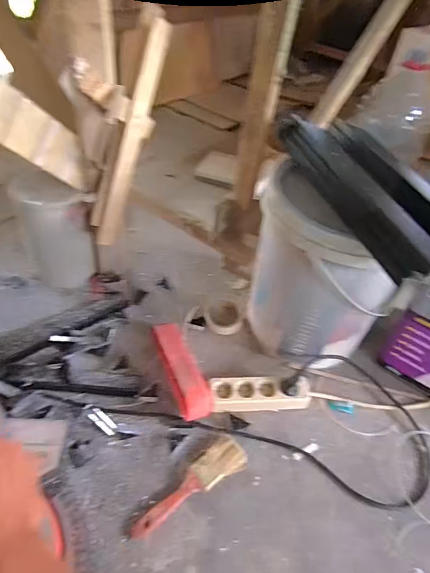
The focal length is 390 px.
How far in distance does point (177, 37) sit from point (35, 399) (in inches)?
61.54

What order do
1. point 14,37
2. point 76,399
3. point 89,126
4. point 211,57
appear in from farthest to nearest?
point 211,57
point 14,37
point 76,399
point 89,126

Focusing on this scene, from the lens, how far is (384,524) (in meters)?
0.656

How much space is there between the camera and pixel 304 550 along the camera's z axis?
0.613 metres

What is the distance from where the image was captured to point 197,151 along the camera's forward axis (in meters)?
1.892

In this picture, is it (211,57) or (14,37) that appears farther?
(211,57)

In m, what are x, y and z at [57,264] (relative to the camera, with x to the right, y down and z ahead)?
(-0.365, -0.050, 0.910)

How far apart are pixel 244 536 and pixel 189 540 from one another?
3.44 inches

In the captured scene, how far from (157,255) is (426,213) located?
0.735m

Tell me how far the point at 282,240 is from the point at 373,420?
1.378ft

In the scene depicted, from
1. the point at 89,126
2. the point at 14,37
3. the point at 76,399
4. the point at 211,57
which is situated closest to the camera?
the point at 89,126

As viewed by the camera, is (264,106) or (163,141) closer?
(264,106)

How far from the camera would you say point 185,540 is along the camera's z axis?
609mm

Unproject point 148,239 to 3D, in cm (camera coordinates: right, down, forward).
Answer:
(-18.8, -13.3, 112.2)

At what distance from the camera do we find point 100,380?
781mm

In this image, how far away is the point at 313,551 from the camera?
2.005 ft

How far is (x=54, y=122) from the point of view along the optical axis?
0.686m

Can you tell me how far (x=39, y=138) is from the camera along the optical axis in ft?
2.222

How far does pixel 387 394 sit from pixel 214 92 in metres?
1.498

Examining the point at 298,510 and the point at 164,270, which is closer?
the point at 298,510

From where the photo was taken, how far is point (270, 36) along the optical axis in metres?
0.684

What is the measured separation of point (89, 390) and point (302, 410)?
42.4cm

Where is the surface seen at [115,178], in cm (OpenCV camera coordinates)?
(-19.6, -21.2, 77.4)
